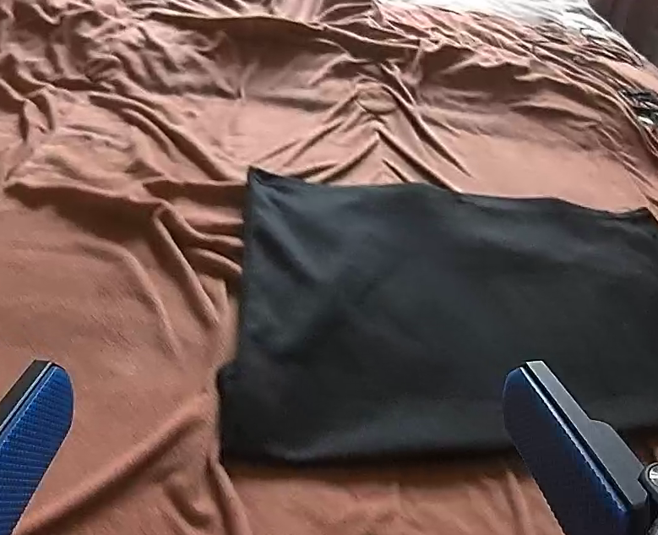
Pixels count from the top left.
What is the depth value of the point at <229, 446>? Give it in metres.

Its depth is about 0.308 metres.

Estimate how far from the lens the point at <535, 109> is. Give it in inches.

27.7 inches, roughly.

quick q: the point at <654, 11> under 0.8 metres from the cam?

no

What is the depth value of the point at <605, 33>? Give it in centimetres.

Depth: 108.2 centimetres.

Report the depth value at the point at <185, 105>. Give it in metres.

Estimated at 0.595 metres.

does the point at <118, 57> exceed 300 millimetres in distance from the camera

yes

